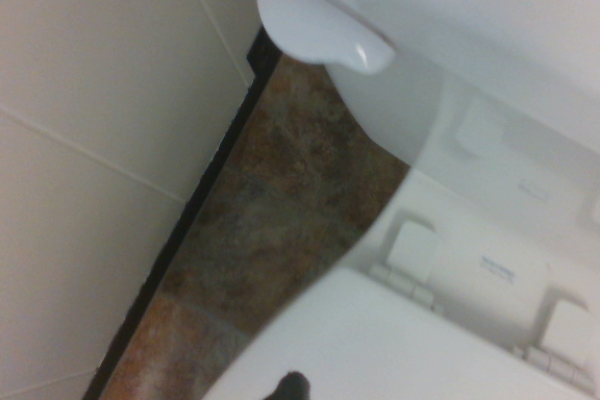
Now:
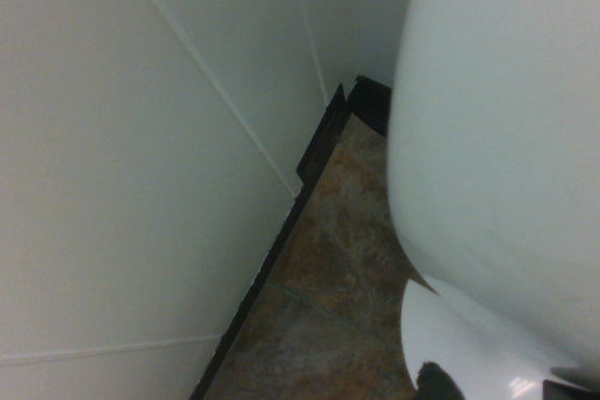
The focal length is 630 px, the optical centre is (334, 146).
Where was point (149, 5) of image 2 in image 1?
out of view
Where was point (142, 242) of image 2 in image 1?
[112, 64]
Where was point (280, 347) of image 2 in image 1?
[238, 222]
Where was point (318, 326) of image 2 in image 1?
[271, 205]
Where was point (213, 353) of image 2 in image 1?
[178, 216]
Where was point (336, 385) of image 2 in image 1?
[287, 253]
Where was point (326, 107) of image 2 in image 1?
hidden
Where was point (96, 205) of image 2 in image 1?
[75, 12]
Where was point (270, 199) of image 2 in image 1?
[223, 78]
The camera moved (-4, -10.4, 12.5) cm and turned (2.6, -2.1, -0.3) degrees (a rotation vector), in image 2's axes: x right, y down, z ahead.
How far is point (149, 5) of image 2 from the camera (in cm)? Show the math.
In image 1: out of view, so can't triangulate
Estimated depth ≈ 29.4 cm
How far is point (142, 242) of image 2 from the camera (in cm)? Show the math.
In image 1: (112, 64)
Lens distortion: small
Corrected for the turn = (112, 64) rotated by (-2.6, 2.1, 0.3) degrees = (139, 93)
Shift in y = 93 − 242 = -149 px
Pixels from centre = 93 − 146 = -53 px
Depth = (focal length × move down − pixels from centre × move ahead) / shift = (630 × (-10.4) − (-53) × 12.5) / (-149) = (-6552 − (-662.5)) / (-149) = -5889.5 / (-149) = 39.5 cm
